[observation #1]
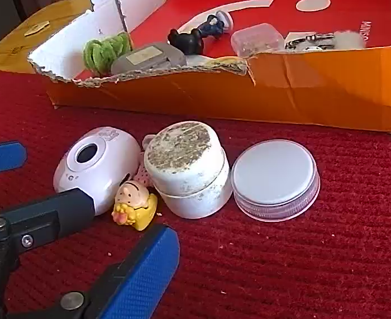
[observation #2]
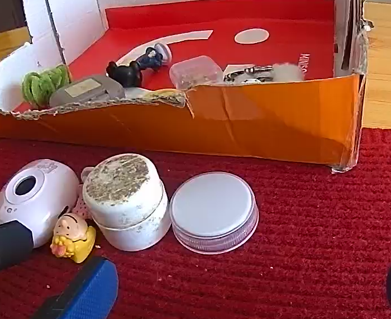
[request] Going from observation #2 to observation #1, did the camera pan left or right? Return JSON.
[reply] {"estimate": "left"}
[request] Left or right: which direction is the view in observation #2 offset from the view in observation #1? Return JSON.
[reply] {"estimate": "right"}
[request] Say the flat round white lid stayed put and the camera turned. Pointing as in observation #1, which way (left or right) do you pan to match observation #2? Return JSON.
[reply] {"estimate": "right"}
